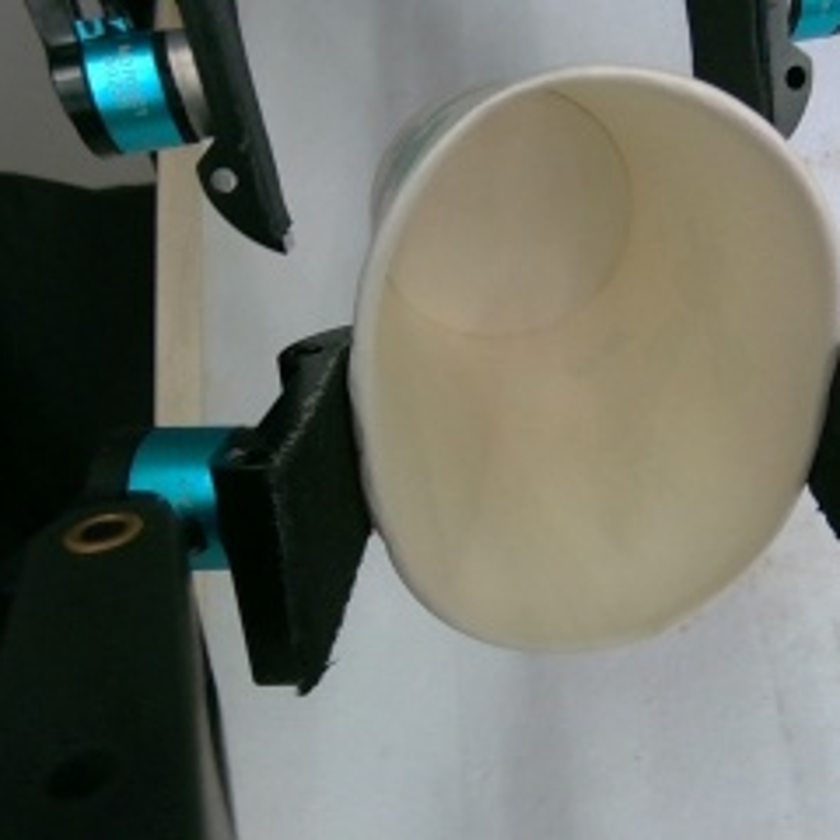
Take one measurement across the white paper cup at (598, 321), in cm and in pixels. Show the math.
Physical span ≈ 6.9 cm
Edge pixels: (549, 648), (637, 70)
Apparent span = √((637 - 549)² + (648 - 70)²) = 585 px
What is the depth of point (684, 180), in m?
0.104
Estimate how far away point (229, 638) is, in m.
0.188
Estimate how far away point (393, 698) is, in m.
0.187
